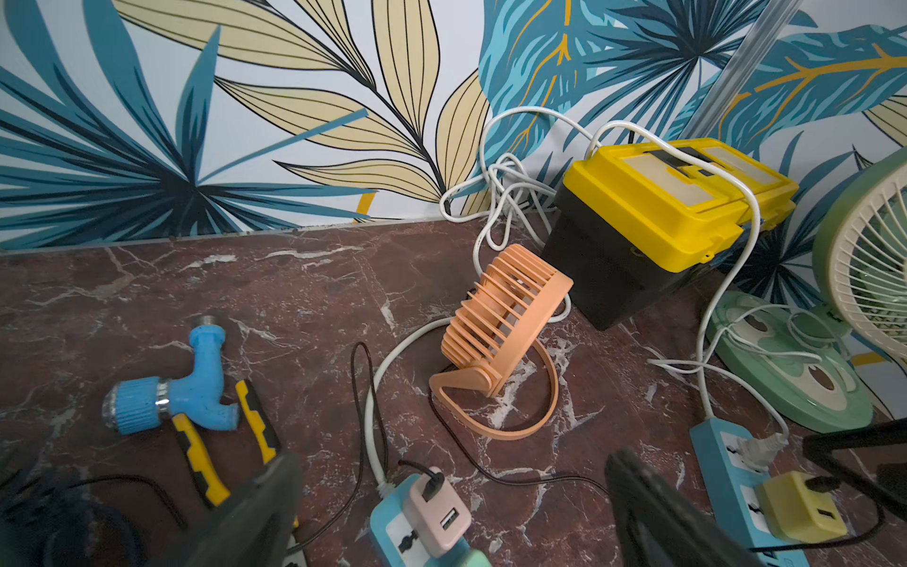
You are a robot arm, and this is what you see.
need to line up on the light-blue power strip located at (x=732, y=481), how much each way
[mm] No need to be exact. Move the gripper 271 millimetres to the right and 210 millimetres down.
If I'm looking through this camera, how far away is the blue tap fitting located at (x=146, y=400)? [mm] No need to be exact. It's roughly 242 millimetres from the lens.
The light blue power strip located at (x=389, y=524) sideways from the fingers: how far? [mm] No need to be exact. 45 millimetres to the left, approximately.
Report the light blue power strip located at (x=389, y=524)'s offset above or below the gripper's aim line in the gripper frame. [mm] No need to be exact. The TCP, moving up or down in gripper coordinates to center on the light blue power strip located at (x=389, y=524), needs to go 161 millimetres down.
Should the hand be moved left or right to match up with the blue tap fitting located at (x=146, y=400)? left
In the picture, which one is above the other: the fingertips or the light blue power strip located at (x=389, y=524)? The fingertips appear above the light blue power strip located at (x=389, y=524) in the picture.
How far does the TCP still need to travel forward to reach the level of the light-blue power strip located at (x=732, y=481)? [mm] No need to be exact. Looks like 129 millimetres.
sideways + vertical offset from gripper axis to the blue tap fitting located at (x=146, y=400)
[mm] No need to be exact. In the gripper's own frame, pointing the fingers straight at the blue tap fitting located at (x=146, y=400) calls for a shift of 233 millimetres to the left and 96 millimetres down.
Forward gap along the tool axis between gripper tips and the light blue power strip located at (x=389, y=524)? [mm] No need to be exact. Approximately 68 millimetres.
